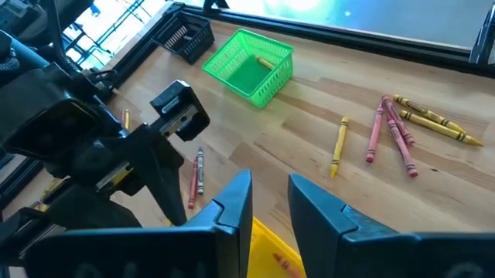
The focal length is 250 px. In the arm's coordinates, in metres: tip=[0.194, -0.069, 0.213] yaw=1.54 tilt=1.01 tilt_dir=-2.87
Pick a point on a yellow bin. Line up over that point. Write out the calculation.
Yellow bin: pixel (267, 244)
Where the gripper would land: (348, 255)
Gap right in the image ≈ -0.095 m
Gap up in the image ≈ 0.018 m
Image right, in the arm's axes = (cos(yaw), sin(yaw)) = (cos(1.54), sin(1.54)) = (0.031, 1.000)
Image up, in the arm's axes = (-sin(yaw), cos(yaw)) = (-1.000, 0.031)
Move = gap right × image right + gap up × image up = -0.095 × (0.031, 1.000) + 0.018 × (-1.000, 0.031) = (-0.021, -0.094) m
Goal = tip + move = (0.194, -0.069) + (-0.021, -0.094) = (0.173, -0.163) m
Distance to move = √((-0.021)² + (-0.094)²) = 0.096 m
Lined up to begin with (within 0.02 m)? 0.096 ≥ 0.02, so no
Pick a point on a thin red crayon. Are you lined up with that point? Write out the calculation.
Thin red crayon: pixel (403, 147)
Where the gripper would land: (348, 255)
Gap right in the image ≈ 0.089 m
Gap up in the image ≈ 0.116 m
Image right, in the arm's axes = (cos(yaw), sin(yaw)) = (cos(1.54), sin(1.54)) = (0.031, 1.000)
Image up, in the arm's axes = (-sin(yaw), cos(yaw)) = (-1.000, 0.031)
Move = gap right × image right + gap up × image up = 0.089 × (0.031, 1.000) + 0.116 × (-1.000, 0.031) = (-0.113, 0.093) m
Goal = tip + move = (0.194, -0.069) + (-0.113, 0.093) = (0.081, 0.024) m
Distance to move = √((-0.113)² + 0.093²) = 0.146 m
Lined up (within 0.02 m)? 0.146 ≥ 0.02, so no
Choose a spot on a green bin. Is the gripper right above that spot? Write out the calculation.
Green bin: pixel (240, 74)
Where the gripper would land: (348, 255)
Gap right in the image ≈ -0.141 m
Gap up in the image ≈ 0.344 m
Image right, in the arm's axes = (cos(yaw), sin(yaw)) = (cos(1.54), sin(1.54)) = (0.031, 1.000)
Image up, in the arm's axes = (-sin(yaw), cos(yaw)) = (-1.000, 0.031)
Move = gap right × image right + gap up × image up = -0.141 × (0.031, 1.000) + 0.344 × (-1.000, 0.031) = (-0.348, -0.130) m
Goal = tip + move = (0.194, -0.069) + (-0.348, -0.130) = (-0.154, -0.199) m
Distance to move = √((-0.348)² + (-0.130)²) = 0.371 m
Lined up (within 0.02 m)? 0.371 ≥ 0.02, so no
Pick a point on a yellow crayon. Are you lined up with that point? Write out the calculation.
Yellow crayon: pixel (430, 124)
Where the gripper would land: (348, 255)
Gap right in the image ≈ 0.127 m
Gap up in the image ≈ 0.141 m
Image right, in the arm's axes = (cos(yaw), sin(yaw)) = (cos(1.54), sin(1.54)) = (0.031, 1.000)
Image up, in the arm's axes = (-sin(yaw), cos(yaw)) = (-1.000, 0.031)
Move = gap right × image right + gap up × image up = 0.127 × (0.031, 1.000) + 0.141 × (-1.000, 0.031) = (-0.137, 0.131) m
Goal = tip + move = (0.194, -0.069) + (-0.137, 0.131) = (0.057, 0.062) m
Distance to move = √((-0.137)² + 0.131²) = 0.190 m
Lined up (within 0.02 m)? 0.190 ≥ 0.02, so no
